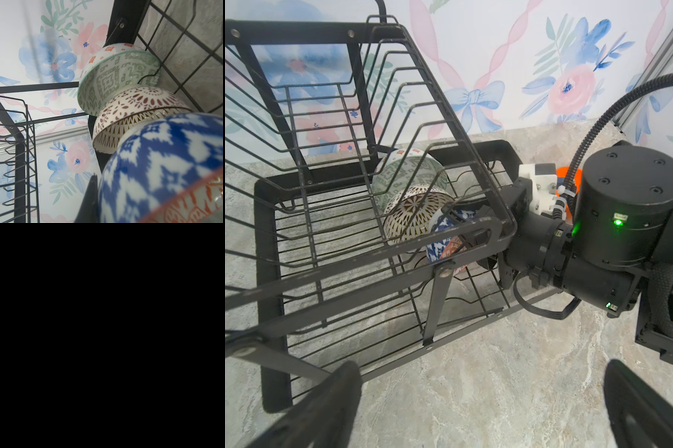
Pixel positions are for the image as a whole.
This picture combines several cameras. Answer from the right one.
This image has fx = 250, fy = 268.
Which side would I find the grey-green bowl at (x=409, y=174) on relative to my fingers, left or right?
left
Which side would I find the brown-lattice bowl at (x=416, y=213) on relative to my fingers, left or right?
left
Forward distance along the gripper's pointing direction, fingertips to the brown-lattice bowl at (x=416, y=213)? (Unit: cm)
24.9 centimeters
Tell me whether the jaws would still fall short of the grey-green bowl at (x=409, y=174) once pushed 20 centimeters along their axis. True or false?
true
